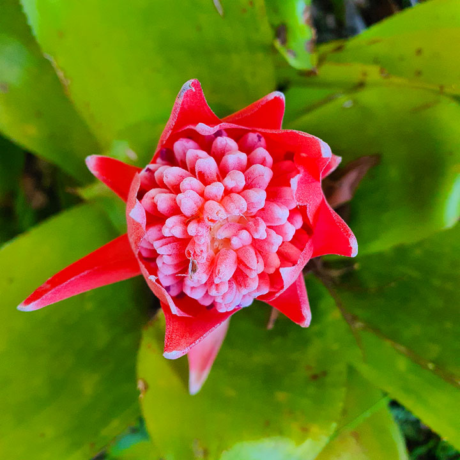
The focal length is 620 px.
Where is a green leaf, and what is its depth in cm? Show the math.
Location: (402, 154)
Endpoints: (351, 75), (436, 230)
Size in the image = sqrt((436 - 351)^2 + (230 - 75)^2) = 177 px
Physical size: about 6.6 cm
Depth = focal length * physical size / size in the image = 620 * 6.6 / 177 = 23.1 cm
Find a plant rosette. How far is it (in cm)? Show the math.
Location: (214, 223)
Endpoints: (23, 310), (322, 141)
Size in the image = sqrt((322 - 23)^2 + (310 - 141)^2) = 343 px
Physical size: about 11.7 cm
Depth = focal length * physical size / size in the image = 620 * 11.7 / 343 = 21.1 cm
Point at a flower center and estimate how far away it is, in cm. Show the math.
Location: (220, 218)
Endpoints: (211, 137), (230, 309)
Size in the image = sqrt((230 - 211)^2 + (309 - 137)^2) = 173 px
Physical size: about 5.9 cm
Depth = focal length * physical size / size in the image = 620 * 5.9 / 173 = 21.1 cm
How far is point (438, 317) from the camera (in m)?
0.238
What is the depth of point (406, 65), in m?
0.247
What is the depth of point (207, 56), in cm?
24.4
